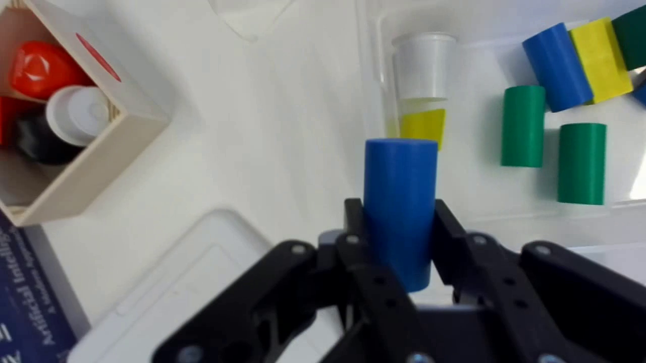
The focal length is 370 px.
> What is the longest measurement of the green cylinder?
Roughly 2.3 inches
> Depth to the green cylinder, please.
Roughly 10.8 inches
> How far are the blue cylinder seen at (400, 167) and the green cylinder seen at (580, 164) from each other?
Roughly 8.0 inches
